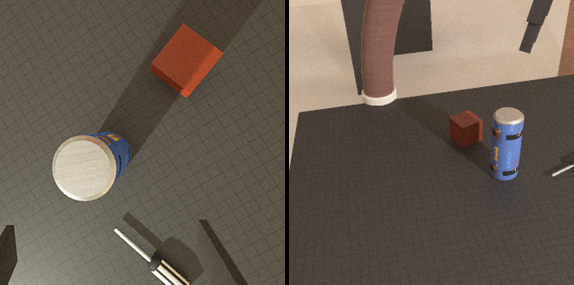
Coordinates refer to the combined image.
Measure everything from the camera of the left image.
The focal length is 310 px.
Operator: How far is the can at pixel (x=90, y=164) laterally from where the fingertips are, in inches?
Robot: I'd say 0.4 in to the left.
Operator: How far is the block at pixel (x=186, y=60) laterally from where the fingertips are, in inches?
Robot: I'd say 3.2 in to the right.
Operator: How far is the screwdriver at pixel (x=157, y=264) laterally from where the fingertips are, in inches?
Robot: I'd say 2.4 in to the right.
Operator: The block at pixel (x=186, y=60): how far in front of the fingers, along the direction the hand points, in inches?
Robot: Still 7.9 in.
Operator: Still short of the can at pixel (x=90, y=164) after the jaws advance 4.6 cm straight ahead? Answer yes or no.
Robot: yes
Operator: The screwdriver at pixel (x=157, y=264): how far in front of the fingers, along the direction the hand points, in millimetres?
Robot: I'd say 190 mm.
